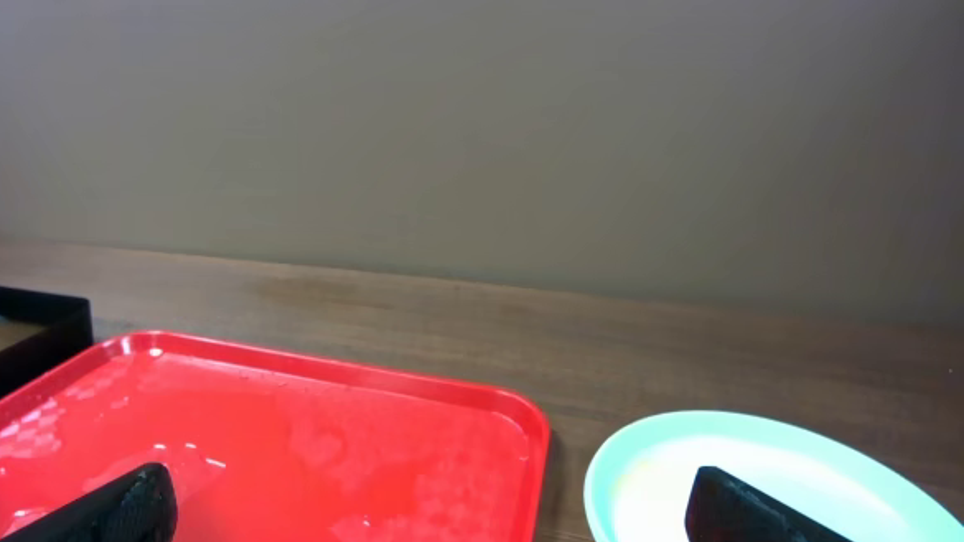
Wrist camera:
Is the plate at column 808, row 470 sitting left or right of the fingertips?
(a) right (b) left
(a) right
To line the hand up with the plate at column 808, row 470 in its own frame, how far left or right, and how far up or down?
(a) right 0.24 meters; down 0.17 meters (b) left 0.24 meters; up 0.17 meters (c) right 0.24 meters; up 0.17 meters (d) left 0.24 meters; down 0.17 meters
(a) right 0.24 meters; down 0.17 meters
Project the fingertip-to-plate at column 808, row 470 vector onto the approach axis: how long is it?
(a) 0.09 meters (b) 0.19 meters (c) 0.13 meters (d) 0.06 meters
(b) 0.19 meters
